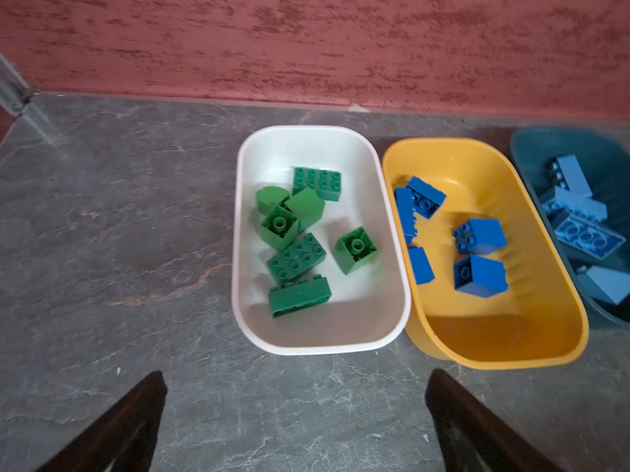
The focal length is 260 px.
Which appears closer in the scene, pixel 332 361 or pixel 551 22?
pixel 332 361

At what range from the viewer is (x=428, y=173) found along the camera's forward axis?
0.386 metres

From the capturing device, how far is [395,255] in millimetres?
272

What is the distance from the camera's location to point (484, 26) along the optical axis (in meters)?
0.381

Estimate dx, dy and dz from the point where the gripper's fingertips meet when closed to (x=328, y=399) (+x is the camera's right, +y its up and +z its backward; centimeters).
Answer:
(2.0, -10.1, -17.3)

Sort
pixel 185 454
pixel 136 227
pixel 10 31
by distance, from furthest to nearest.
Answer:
pixel 10 31
pixel 136 227
pixel 185 454

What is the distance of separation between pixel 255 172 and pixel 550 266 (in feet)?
1.115

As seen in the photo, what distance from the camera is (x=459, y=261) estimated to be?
13.67 inches

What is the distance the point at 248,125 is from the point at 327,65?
151 millimetres

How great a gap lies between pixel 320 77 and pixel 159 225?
1.064 ft

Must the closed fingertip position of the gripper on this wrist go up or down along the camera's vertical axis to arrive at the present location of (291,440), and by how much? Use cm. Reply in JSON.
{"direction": "down", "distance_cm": 12.9}

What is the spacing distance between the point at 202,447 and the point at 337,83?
48.4 centimetres

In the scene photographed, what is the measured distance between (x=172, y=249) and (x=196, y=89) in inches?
10.93

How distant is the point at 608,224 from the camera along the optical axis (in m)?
0.388

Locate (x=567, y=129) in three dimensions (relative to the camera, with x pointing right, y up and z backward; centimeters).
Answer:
(33.5, 13.3, -38.1)

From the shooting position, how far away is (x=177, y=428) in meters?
0.240

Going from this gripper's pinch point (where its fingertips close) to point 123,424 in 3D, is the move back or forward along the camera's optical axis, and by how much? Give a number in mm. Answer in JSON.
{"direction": "back", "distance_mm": 25}

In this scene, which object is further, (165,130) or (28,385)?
(165,130)

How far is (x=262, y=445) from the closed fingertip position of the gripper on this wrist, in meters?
0.204

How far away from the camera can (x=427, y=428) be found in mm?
269

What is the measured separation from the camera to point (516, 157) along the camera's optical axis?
0.347 m

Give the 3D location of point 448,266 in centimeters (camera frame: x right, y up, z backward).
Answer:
(16.3, -3.5, -34.3)

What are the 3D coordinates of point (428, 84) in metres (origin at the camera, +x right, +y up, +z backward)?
(0.185, 0.234, -0.453)

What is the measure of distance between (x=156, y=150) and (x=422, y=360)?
0.425 metres

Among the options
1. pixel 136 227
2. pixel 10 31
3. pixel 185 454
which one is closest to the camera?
pixel 185 454

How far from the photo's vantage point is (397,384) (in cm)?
28.2
